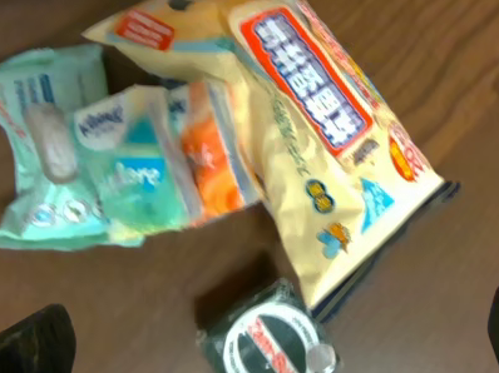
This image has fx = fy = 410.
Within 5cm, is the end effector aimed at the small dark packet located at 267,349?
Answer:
No.
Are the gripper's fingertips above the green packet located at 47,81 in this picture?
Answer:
No.
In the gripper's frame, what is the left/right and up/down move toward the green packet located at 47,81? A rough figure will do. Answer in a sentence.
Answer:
The sideways and vertical offset from the gripper's axis to the green packet located at 47,81 is 13cm left and 3cm up.
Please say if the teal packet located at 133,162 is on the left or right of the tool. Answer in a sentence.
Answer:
To reach the teal packet located at 133,162, the hand has to go left.
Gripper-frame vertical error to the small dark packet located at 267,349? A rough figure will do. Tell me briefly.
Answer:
Move 11cm down.
